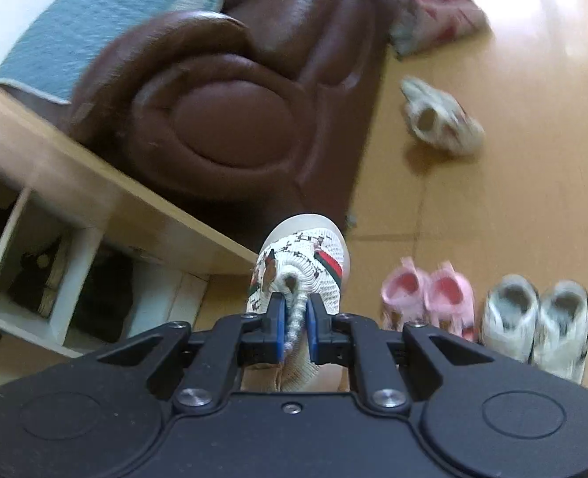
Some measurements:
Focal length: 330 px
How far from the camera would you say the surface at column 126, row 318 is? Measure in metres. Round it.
Somewhere near 0.77 m.
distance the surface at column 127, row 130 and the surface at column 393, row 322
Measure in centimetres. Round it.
approx 39 cm
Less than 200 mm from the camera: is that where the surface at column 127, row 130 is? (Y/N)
N
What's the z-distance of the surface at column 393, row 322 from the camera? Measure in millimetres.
Approximately 383 mm.
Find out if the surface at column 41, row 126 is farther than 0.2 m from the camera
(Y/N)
Y
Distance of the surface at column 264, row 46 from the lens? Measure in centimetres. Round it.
Maybe 44 cm.
